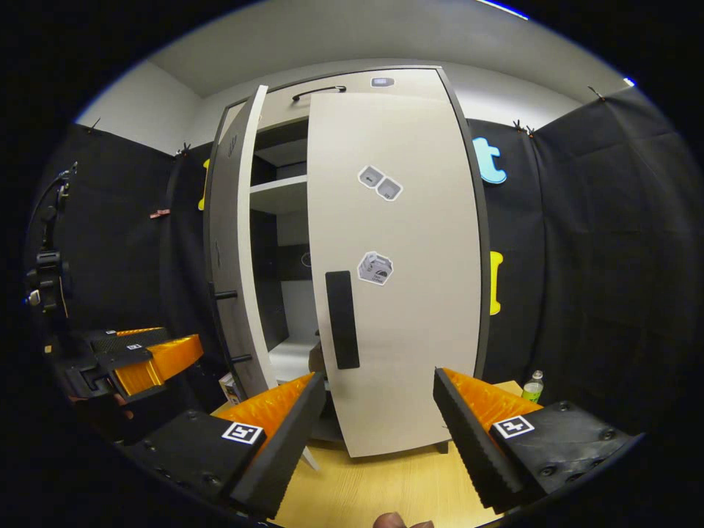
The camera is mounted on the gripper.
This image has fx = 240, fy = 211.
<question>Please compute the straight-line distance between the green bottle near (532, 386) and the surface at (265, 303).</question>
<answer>857 millimeters.</answer>
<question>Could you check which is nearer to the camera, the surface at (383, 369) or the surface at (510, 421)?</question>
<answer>The surface at (510, 421).</answer>
